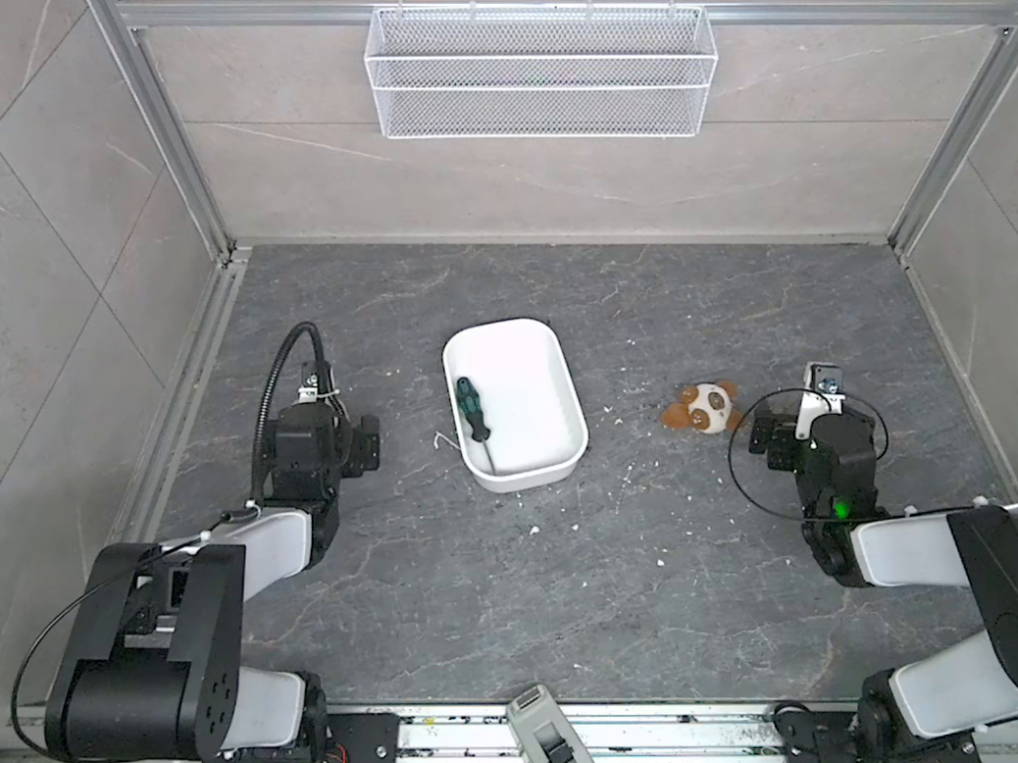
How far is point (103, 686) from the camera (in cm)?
43.3
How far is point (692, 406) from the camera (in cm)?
99.5
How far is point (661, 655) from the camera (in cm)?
81.4
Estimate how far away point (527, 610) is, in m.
0.847
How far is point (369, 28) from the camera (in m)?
0.888
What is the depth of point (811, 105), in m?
1.066
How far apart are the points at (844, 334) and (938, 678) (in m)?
0.595
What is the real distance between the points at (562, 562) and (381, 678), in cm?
24.3
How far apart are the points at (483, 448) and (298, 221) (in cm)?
54.3
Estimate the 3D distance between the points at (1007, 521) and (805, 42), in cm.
71.3
